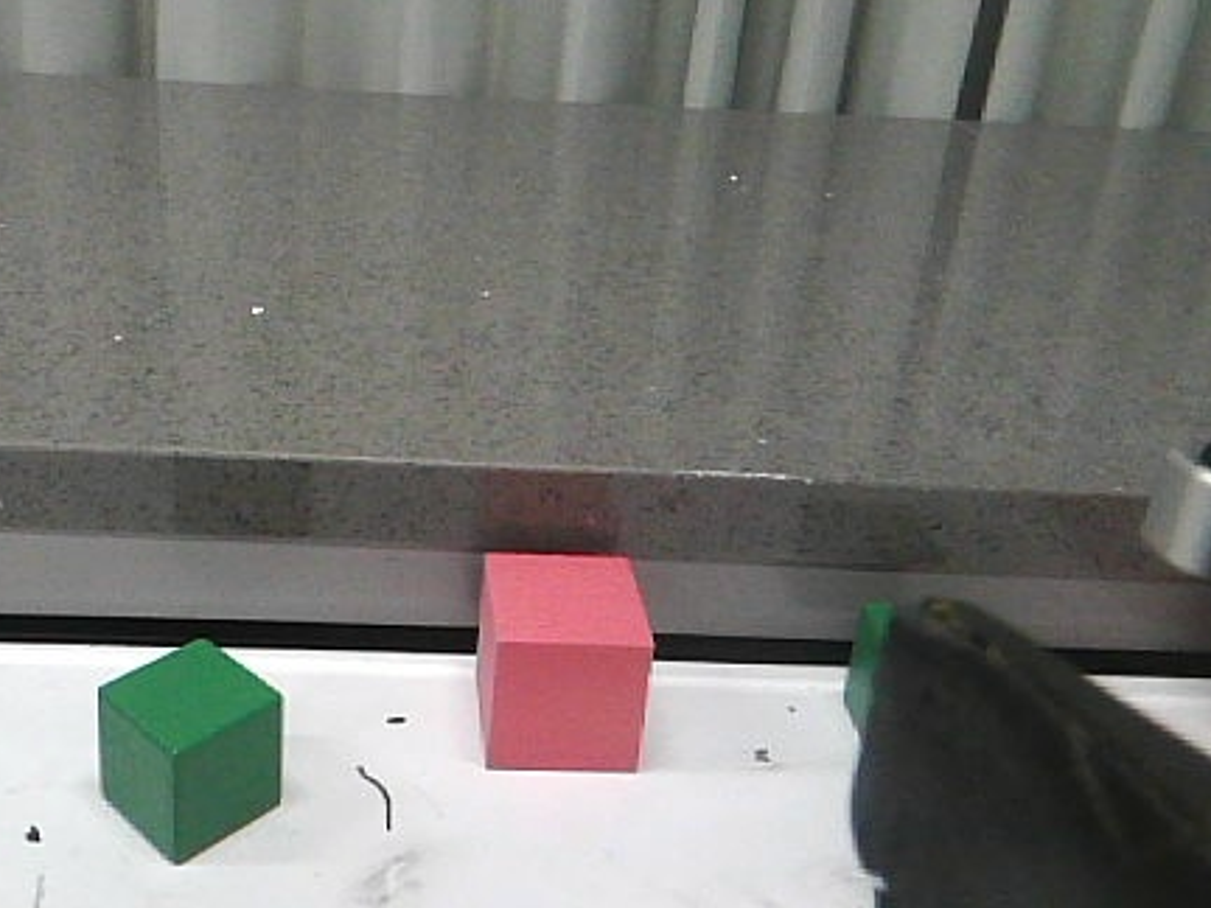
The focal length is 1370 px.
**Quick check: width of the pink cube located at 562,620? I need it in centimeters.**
6.2cm

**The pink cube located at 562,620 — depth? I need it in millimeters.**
521mm

